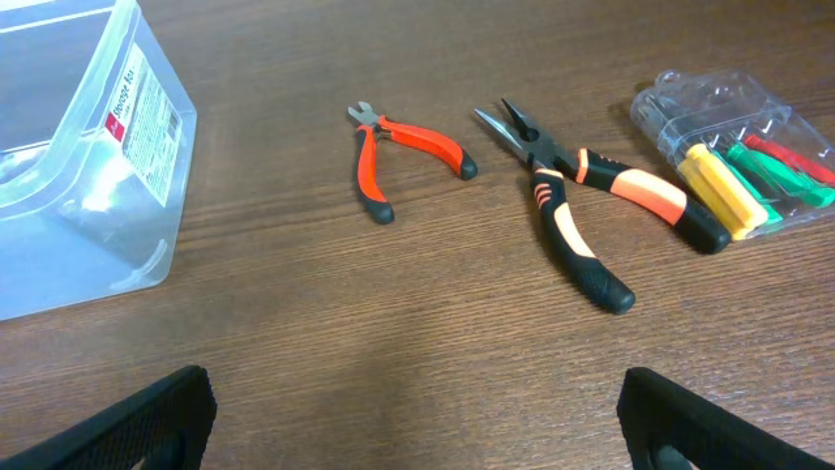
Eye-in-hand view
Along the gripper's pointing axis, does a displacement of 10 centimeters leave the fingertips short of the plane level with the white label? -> Yes.
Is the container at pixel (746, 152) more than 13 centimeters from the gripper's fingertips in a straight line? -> Yes.
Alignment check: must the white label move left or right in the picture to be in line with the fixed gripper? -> Right.
